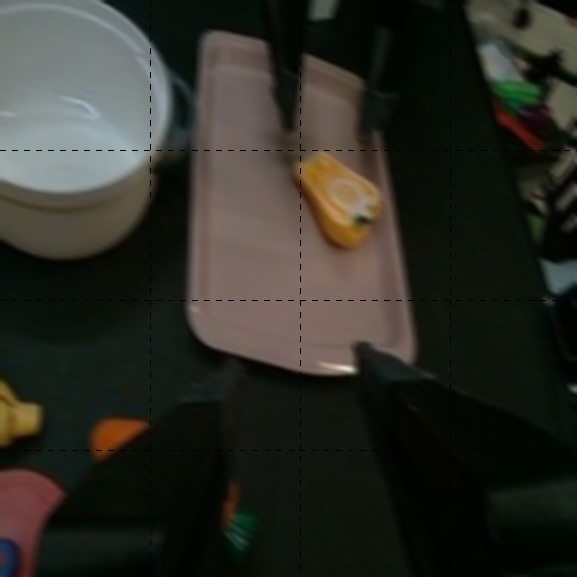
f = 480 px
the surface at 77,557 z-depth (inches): 2.7
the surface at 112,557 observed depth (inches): 2.7
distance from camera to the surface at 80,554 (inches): 2.7
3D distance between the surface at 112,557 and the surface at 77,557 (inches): 0.2
